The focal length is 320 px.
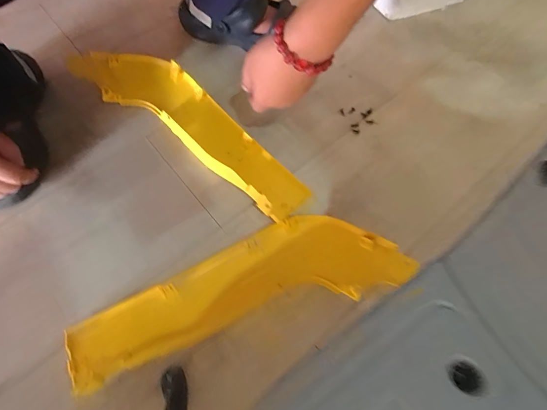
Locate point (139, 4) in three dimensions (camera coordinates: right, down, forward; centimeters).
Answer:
(-26.1, -39.0, 61.0)

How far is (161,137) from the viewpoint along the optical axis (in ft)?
1.687

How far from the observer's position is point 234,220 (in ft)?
1.549

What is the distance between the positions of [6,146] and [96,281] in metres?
0.211

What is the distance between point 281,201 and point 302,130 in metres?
0.144

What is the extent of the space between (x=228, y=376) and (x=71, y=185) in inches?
13.91

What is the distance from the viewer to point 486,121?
1.840 feet

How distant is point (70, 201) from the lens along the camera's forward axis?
0.468 meters

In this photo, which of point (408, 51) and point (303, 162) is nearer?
point (303, 162)

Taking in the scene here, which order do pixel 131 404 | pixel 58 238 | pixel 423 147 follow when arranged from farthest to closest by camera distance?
1. pixel 423 147
2. pixel 58 238
3. pixel 131 404

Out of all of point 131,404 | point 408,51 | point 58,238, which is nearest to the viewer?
point 131,404

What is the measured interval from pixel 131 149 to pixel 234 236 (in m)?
0.220

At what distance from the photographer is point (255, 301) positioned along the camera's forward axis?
1.404ft

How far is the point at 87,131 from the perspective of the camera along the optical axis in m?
0.508

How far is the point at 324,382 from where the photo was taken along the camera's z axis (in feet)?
1.354

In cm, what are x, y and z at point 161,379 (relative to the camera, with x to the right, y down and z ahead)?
(-13.4, 20.8, 38.8)

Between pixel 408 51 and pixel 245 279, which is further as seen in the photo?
pixel 408 51

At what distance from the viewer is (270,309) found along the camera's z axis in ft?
1.416

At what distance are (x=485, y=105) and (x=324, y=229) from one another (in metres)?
0.384

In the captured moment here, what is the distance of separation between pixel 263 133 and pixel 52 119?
1.219 feet

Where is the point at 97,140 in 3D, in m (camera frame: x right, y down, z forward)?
(-0.280, -0.102, 0.502)

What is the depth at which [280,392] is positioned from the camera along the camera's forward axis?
1.331 ft
